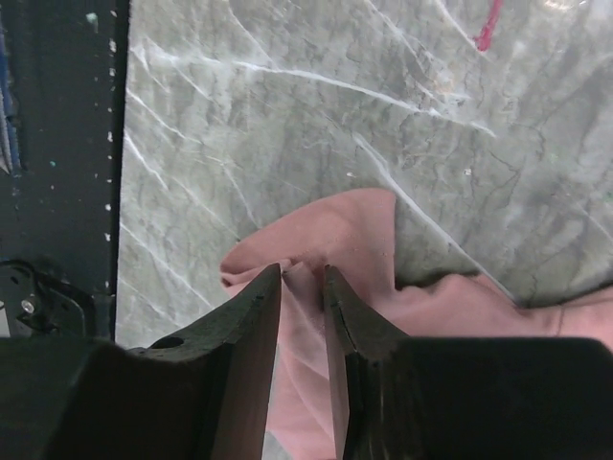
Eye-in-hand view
**Give the distance from the end effector fingertips to the pink cloth near (343,230).
[A] 1.5 cm
[B] 2.5 cm**
B

